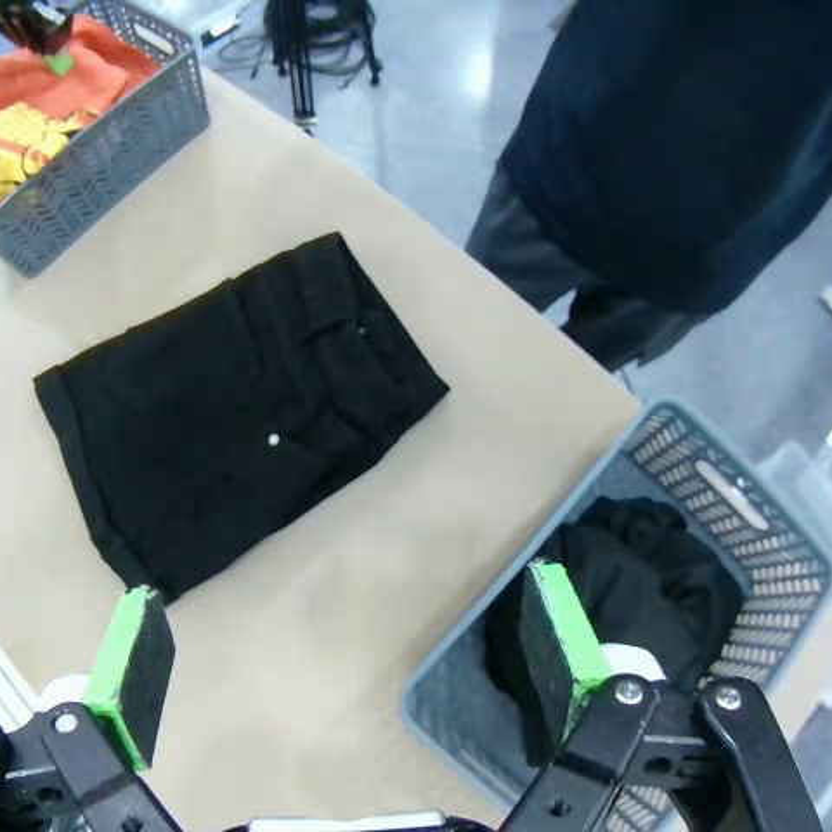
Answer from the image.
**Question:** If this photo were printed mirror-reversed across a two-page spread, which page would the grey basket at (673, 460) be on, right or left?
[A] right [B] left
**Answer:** B

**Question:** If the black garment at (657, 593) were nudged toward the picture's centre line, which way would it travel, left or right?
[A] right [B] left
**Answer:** B

